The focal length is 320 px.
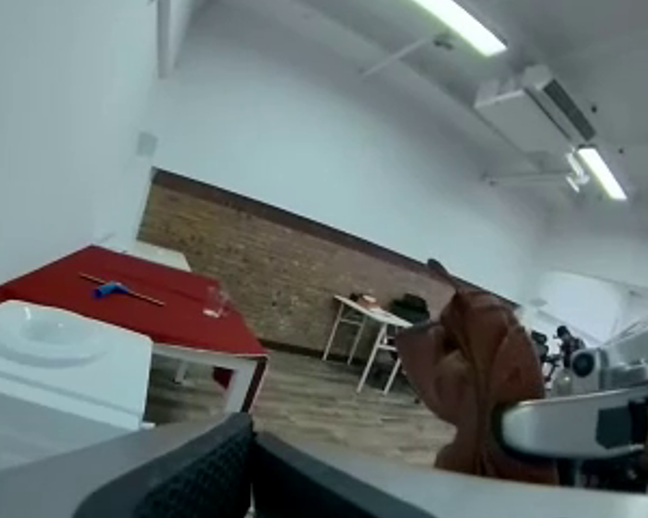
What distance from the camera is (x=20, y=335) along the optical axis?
297mm

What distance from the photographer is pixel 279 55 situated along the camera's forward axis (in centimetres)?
276.1

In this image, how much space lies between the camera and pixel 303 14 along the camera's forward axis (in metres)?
2.525

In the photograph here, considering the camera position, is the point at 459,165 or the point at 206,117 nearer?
the point at 206,117

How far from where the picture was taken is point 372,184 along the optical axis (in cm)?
334.0

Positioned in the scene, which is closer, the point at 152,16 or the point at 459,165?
the point at 152,16

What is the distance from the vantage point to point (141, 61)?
146.7cm

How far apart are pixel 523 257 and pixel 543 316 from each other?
131.6cm

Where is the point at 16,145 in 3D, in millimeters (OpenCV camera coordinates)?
(-687, -280, 522)

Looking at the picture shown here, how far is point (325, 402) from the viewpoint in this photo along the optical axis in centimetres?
247.3

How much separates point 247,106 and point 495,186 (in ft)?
10.737

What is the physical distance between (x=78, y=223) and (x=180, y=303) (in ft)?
2.199

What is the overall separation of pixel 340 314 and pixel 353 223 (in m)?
0.959

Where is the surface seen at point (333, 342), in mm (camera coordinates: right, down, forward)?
(121, 896, 3500)

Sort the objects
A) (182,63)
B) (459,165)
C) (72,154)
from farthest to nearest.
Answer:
1. (459,165)
2. (182,63)
3. (72,154)

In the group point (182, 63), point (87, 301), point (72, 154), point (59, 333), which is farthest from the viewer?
point (182, 63)

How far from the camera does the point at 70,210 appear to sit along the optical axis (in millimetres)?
1057

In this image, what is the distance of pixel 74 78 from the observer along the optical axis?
72.9 centimetres

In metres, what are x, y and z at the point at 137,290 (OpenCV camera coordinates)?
(-0.697, 0.116, 1.089)

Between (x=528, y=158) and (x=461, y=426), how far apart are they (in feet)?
14.700

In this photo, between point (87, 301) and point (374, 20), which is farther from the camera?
point (374, 20)

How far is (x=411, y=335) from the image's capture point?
180 millimetres

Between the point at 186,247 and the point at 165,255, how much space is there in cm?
54.5
